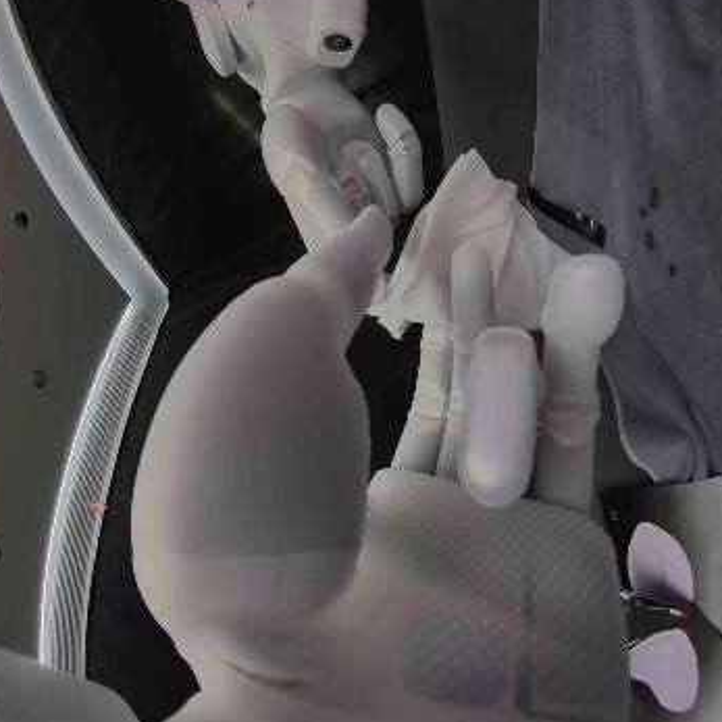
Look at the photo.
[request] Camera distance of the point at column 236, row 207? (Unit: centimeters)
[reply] 98.3 cm.
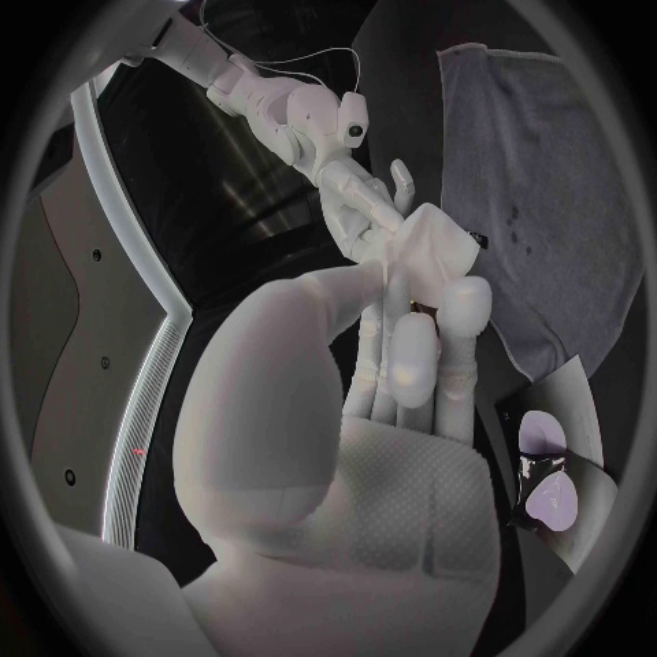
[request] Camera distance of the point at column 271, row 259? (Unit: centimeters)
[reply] 105.1 cm.
